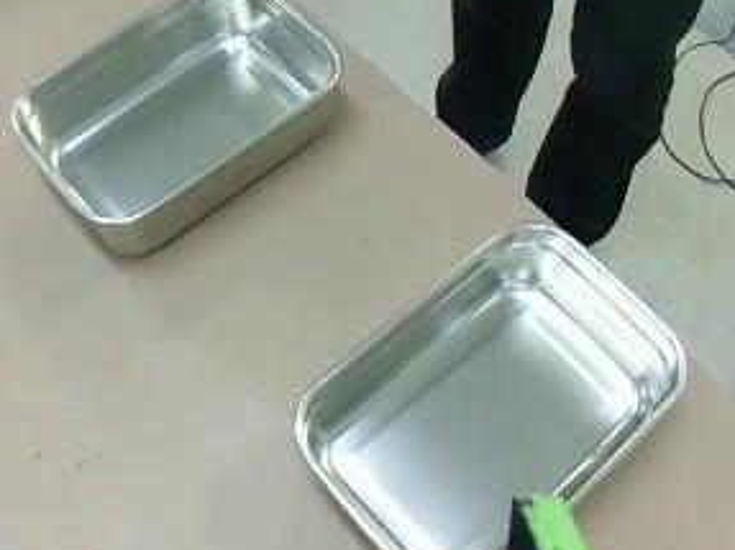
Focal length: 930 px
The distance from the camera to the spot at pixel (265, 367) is 51.4 cm.
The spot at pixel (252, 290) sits 53.5 cm from the camera.
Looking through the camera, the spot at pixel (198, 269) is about 54.2 cm away.
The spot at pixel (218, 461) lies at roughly 48.7 cm from the camera.
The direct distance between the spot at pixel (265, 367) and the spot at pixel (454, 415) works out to 10.9 cm.
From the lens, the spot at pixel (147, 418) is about 49.6 cm away.
